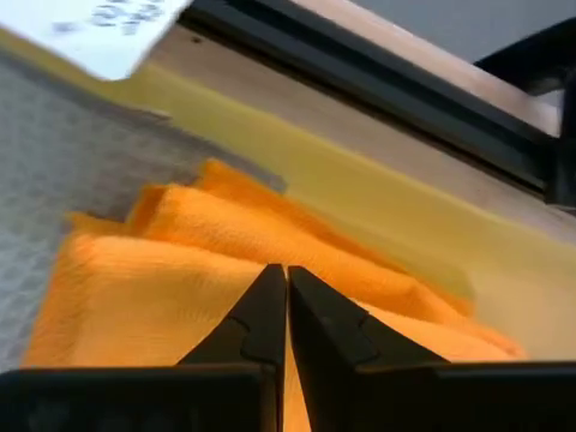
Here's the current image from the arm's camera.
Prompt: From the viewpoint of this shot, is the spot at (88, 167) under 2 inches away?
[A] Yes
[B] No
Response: B

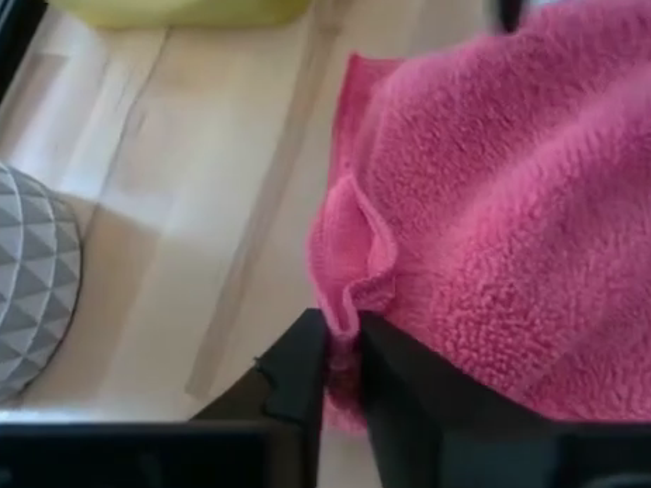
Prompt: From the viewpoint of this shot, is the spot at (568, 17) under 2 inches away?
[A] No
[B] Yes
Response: A

